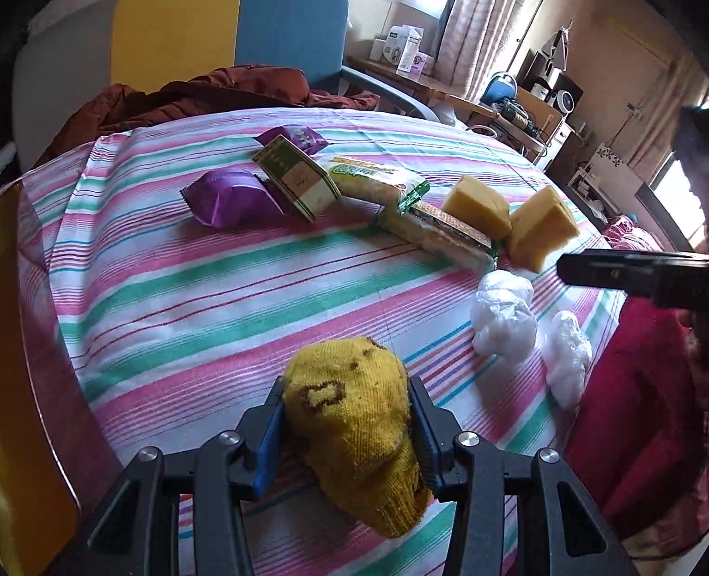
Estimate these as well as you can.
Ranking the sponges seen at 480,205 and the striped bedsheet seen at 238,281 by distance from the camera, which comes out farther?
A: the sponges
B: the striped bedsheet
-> A
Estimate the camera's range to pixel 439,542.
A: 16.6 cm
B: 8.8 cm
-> B
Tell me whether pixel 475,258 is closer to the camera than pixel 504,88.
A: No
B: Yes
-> B
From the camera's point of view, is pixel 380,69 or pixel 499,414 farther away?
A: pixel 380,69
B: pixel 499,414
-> A
